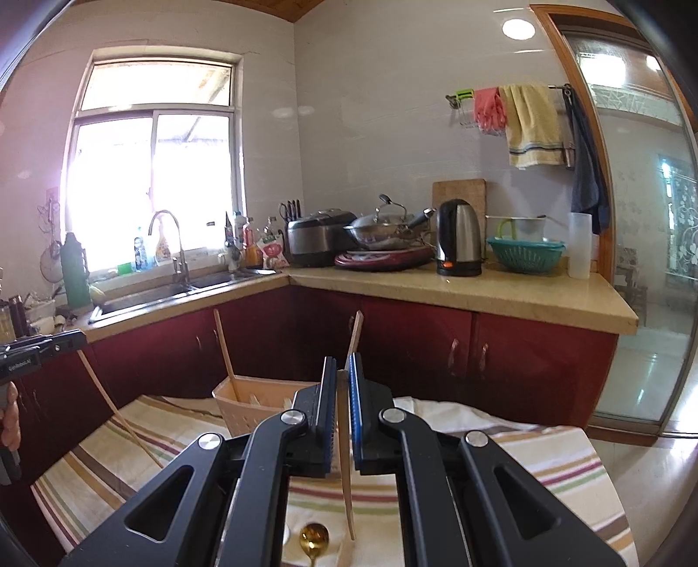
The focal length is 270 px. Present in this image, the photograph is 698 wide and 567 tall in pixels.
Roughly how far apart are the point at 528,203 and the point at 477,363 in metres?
0.715

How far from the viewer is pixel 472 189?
0.949 meters

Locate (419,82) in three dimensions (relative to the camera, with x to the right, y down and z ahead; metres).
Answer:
(0.389, -1.066, 0.952)

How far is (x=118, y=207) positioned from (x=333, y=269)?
1.204m

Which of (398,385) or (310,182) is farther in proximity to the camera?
(310,182)

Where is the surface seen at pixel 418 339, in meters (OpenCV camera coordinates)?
(0.208, 0.108, 0.688)

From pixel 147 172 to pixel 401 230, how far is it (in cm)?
137.7

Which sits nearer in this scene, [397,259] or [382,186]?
[397,259]

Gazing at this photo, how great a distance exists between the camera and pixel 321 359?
1030mm

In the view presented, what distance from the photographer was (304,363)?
112.6cm

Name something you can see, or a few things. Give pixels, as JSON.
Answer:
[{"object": "glass door", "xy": [645, 262]}, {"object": "gold spoon", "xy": [313, 539]}]

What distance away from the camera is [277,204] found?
1.612 m

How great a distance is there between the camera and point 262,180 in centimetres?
150.3

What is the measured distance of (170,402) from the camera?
0.535 m

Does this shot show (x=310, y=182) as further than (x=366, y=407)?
Yes

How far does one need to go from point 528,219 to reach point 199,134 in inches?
69.36

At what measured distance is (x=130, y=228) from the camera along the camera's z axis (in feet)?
3.433

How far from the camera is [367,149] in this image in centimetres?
129.2
